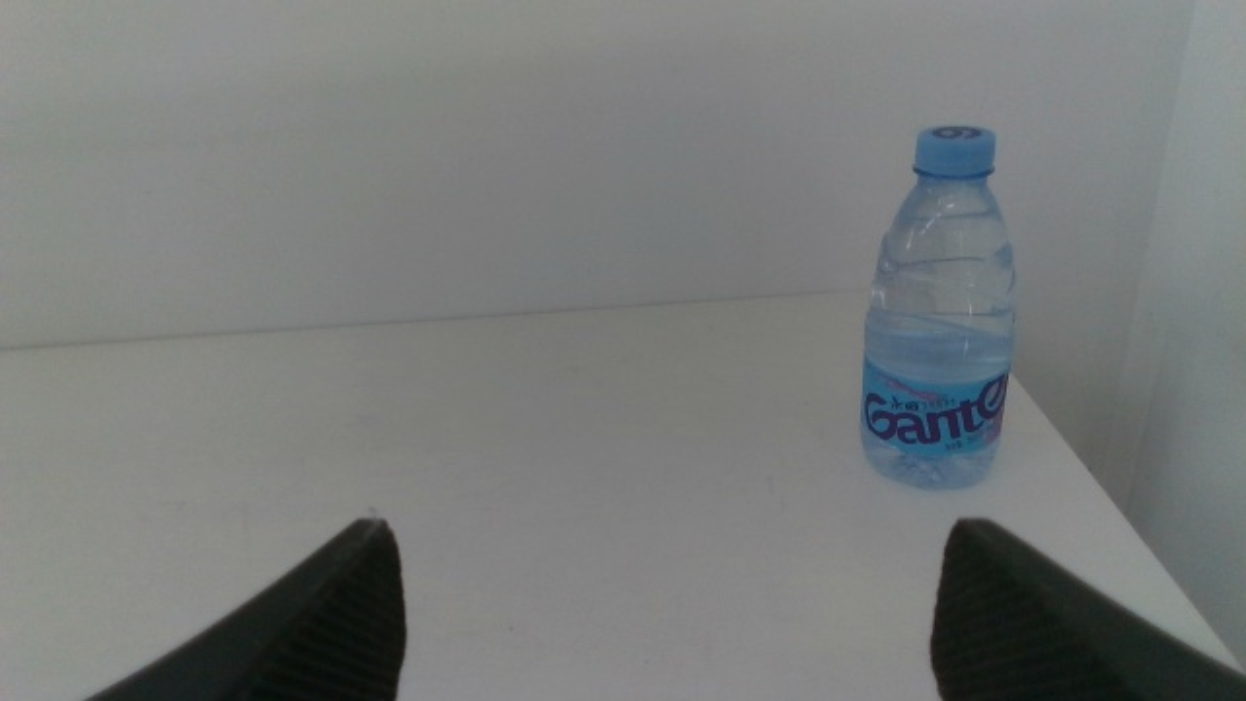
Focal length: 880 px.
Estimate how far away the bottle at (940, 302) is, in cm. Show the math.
Real span ≈ 15.9 cm
Opposite edges: (932, 488), (949, 128)
Span in pixels = √((949 − 932)² + (488 − 128)²) = 360 px
Depth = focal length × real span / span in pixels = 880 × 15.9 / 360 = 38.9 cm
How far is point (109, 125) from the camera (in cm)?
56.2
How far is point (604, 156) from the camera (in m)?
0.57
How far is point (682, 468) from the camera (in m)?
0.44
